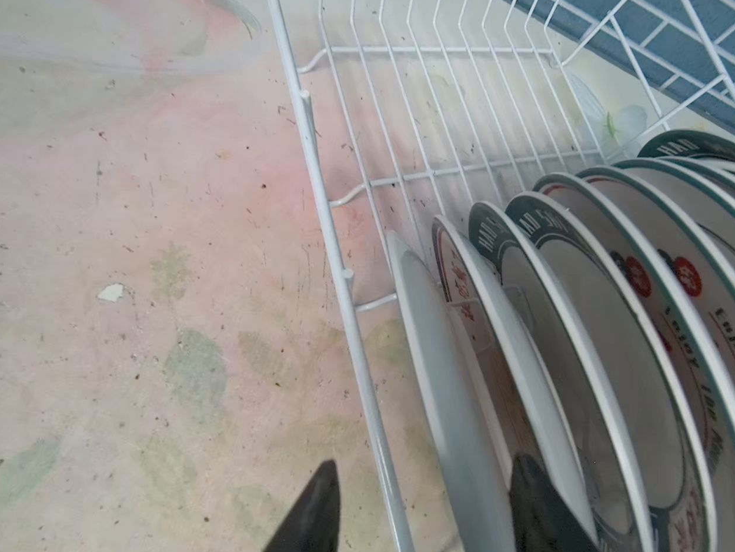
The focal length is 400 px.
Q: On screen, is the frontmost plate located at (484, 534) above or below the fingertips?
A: below
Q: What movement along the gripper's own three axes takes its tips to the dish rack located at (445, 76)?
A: right: 1.1 inches / up: 2.3 inches / forward: 13.2 inches
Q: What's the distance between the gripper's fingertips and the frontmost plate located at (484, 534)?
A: 1.2 inches
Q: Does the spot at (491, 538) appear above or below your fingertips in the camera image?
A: below
